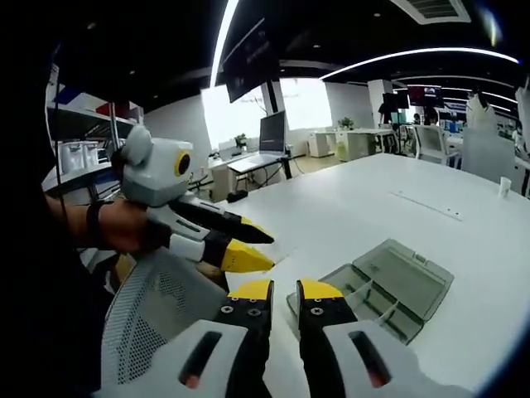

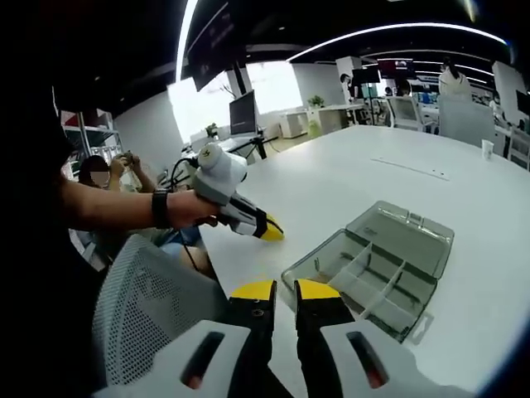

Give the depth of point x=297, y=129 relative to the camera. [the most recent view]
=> 4806 millimeters
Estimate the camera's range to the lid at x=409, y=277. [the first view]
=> 207 millimeters
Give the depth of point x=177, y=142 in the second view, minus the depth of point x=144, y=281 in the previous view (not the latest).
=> 3682 millimeters
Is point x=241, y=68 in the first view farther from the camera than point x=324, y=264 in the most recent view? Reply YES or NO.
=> YES
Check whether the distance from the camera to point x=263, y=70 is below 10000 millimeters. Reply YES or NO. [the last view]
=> YES
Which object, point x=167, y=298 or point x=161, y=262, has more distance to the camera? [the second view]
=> Point x=161, y=262
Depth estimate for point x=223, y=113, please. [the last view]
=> 4134 millimeters
